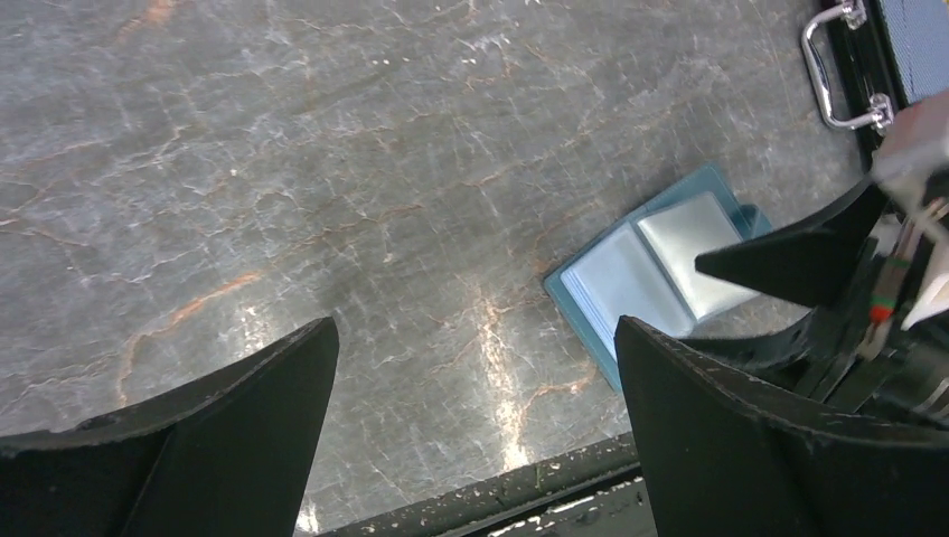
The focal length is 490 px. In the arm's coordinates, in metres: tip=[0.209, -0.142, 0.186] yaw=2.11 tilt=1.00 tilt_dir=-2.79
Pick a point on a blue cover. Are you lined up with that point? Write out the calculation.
Blue cover: at (706, 181)
Where the gripper would land, going straight down: (405, 322)
Gap right in the image ≈ 0.213 m
Gap up in the image ≈ 0.100 m
Image right, in the arm's axes = (cos(yaw), sin(yaw)) = (cos(2.11), sin(2.11)) = (-0.513, 0.858)
Image up, in the arm's axes = (-sin(yaw), cos(yaw)) = (-0.858, -0.513)
Move = gap right × image right + gap up × image up = 0.213 × (-0.513, 0.858) + 0.100 × (-0.858, -0.513) = (-0.195, 0.131) m
Target = tip + move = (0.209, -0.142) + (-0.195, 0.131) = (0.014, -0.011) m
Distance to move = √((-0.195)² + 0.131²) = 0.235 m
Lined up (within 0.02 m)? 0.235 ≥ 0.02, so no
